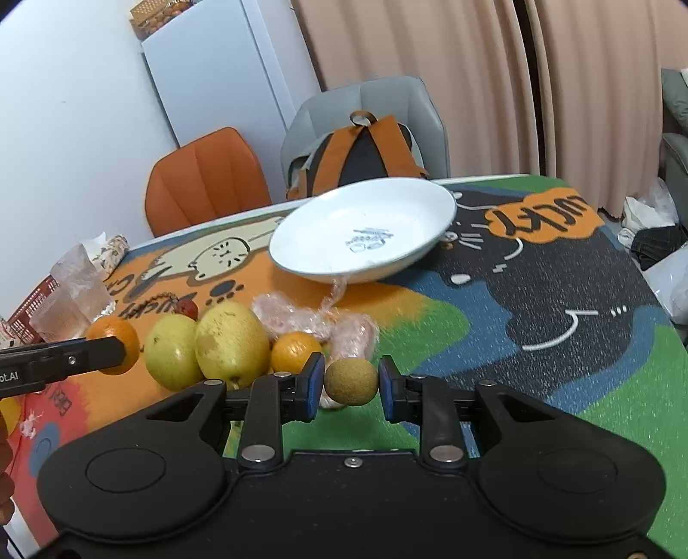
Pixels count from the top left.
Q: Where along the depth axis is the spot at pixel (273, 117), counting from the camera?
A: 1.011 meters
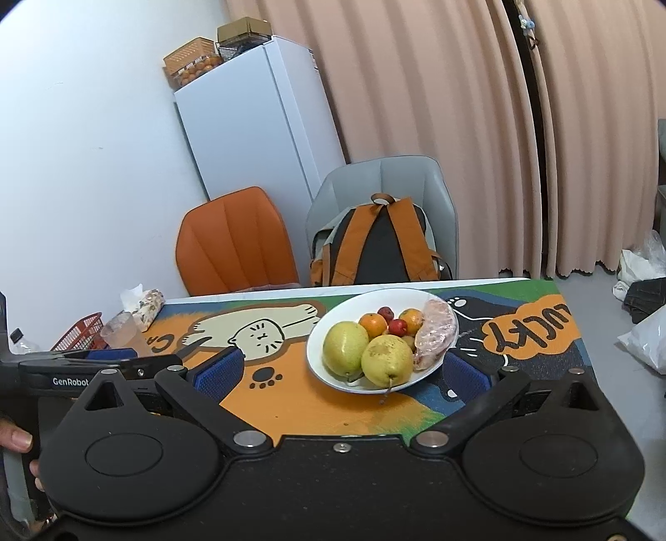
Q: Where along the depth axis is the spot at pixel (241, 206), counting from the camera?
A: 1.175 meters
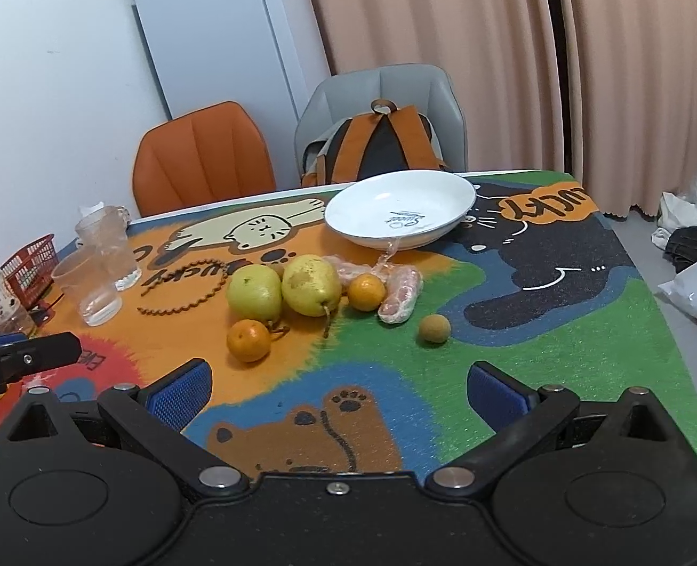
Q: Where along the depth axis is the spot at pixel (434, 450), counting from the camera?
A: 0.269 meters
